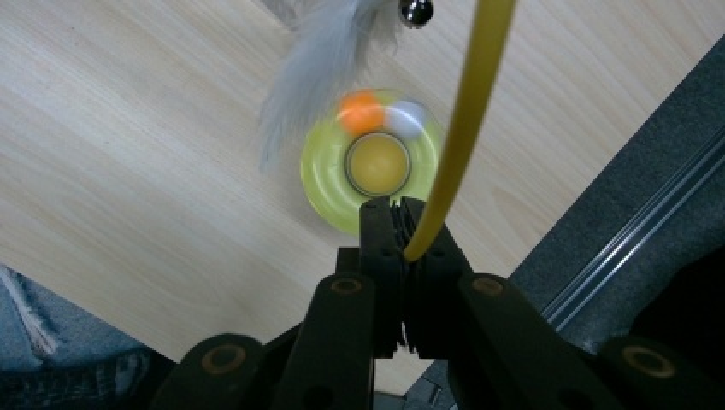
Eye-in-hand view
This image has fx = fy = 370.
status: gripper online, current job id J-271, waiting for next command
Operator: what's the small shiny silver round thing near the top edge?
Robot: a metal ball or bell
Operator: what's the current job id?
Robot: it's J-271
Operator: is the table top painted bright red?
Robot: no, it's pale wood
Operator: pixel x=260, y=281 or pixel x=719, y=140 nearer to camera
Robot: pixel x=260, y=281
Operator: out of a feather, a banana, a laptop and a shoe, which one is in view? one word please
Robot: feather
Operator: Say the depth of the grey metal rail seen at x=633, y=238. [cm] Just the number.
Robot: 100.8
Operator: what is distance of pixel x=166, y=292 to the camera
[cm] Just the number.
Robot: 26.9
